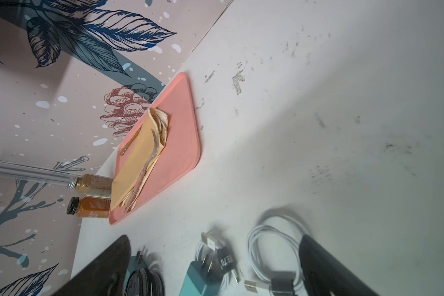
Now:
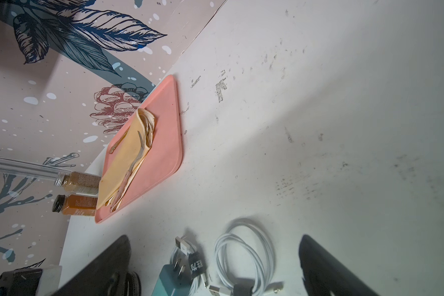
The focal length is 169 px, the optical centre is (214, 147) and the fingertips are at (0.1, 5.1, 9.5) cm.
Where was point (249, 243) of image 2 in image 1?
[288, 233]
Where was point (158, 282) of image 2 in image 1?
[187, 280]
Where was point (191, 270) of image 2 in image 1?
[222, 265]
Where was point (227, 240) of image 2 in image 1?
[261, 231]
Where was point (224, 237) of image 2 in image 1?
[258, 229]
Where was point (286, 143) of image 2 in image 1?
[318, 129]
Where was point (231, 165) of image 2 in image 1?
[255, 156]
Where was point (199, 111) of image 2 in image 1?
[216, 105]
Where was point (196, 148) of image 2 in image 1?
[215, 142]
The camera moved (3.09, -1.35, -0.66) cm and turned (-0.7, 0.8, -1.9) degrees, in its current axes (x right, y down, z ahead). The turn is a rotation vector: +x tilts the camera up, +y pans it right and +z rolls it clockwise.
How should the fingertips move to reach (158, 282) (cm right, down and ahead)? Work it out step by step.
Match in image 1: (187, 280)
Lens distortion: small
Corrected for the turn = (187, 280) rotated by (0.7, -0.8, 1.9) degrees = (181, 276)
Parallax in x = 181 - 158 = 23 px
Pixels from centre = 181 - 214 = -33 px
Depth = (focal length * move right - pixels from centre * move ahead) / parallax = (169 * 3.09 - (-33) * (-0.66)) / 23 = (522.21 - 21.78) / 23 = 500.43 / 23 = 21.8 cm
Right of the camera: about -7.1 cm
Down from the camera: about 16.3 cm
Offset = (right, down, depth) - fingertips = (-7.1, 16.3, 21.8) - (0.1, 5.1, 9.5) = (-7.2, 11.2, 12.3) cm
Between the fingers? no
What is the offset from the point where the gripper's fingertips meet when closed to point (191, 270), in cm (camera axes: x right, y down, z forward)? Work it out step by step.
Match in image 1: (222, 265)
Lens distortion: small
Corrected for the turn = (222, 265) rotated by (0.7, -0.8, 1.9) degrees = (216, 262)
Parallax in x = 216 - 191 = 25 px
Pixels from centre = 216 - 214 = 2 px
Depth = (focal length * move right - pixels from centre * move ahead) / parallax = (169 * 3.09 - 2 * (-0.66)) / 25 = (522.21 - (-1.32)) / 25 = 523.53 / 25 = 20.9 cm
Right of the camera: about -2.8 cm
Down from the camera: about 14.2 cm
Offset = (right, down, depth) - fingertips = (-2.8, 14.2, 20.9) - (0.1, 5.1, 9.5) = (-2.9, 9.1, 11.4) cm
Between the fingers? no
